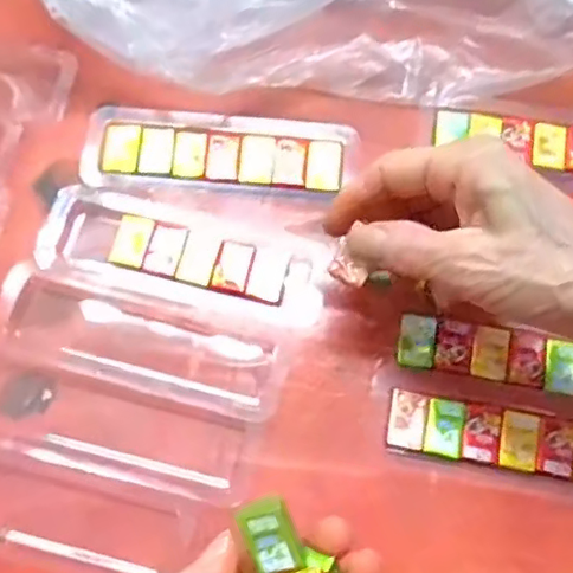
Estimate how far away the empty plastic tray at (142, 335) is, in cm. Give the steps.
Edges: (6, 304), (279, 386)
Real size ~ 13.4 cm
Size in the image = sqrt((279 - 6)**2 + (386 - 304)**2) = 285 px
Focal length ~ 710 px
Distance = focal length * real size / size in the image = 710 * 13.4 / 285 = 33.4 cm
